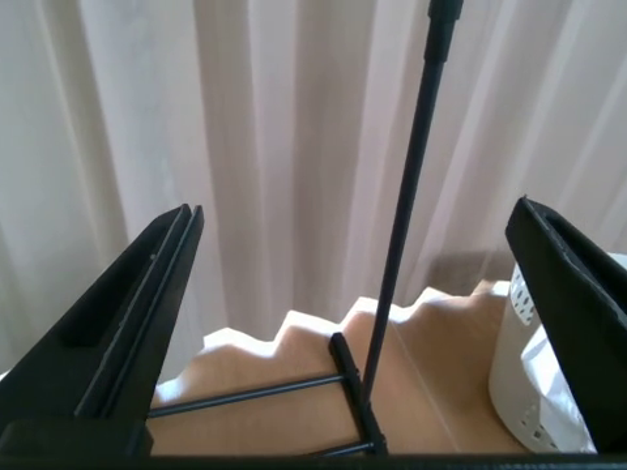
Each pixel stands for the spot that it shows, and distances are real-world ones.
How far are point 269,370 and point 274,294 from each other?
18.6 cm

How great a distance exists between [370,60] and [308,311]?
0.63 metres

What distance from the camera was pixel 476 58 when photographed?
29.85 inches

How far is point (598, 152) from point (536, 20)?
0.40 meters

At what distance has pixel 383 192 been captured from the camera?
948 mm

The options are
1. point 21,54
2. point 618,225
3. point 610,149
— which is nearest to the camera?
point 21,54

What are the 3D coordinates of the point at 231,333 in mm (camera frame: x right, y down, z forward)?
(-198, 241, 1058)

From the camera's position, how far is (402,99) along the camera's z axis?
0.82 metres

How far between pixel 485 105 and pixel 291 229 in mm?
468

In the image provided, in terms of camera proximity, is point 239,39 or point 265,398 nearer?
point 239,39

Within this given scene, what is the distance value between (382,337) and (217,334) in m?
0.46

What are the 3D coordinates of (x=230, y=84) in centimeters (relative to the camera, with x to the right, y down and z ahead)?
(-12.9, -23.8, 68.0)

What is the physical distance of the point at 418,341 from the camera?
1111mm

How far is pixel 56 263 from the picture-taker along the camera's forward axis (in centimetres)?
79.0

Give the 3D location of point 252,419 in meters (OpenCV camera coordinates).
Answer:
(-0.127, 0.391, 0.913)

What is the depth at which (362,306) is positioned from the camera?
116.7 centimetres

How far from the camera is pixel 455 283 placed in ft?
3.82

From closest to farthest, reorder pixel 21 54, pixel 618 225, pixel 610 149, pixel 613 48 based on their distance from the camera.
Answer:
pixel 21 54 < pixel 613 48 < pixel 610 149 < pixel 618 225

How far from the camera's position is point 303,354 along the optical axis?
105.4 centimetres

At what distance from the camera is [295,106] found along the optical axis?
30.32 inches

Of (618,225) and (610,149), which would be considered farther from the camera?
(618,225)

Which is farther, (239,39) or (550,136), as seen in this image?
(550,136)

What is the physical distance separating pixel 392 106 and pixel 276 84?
0.23 m
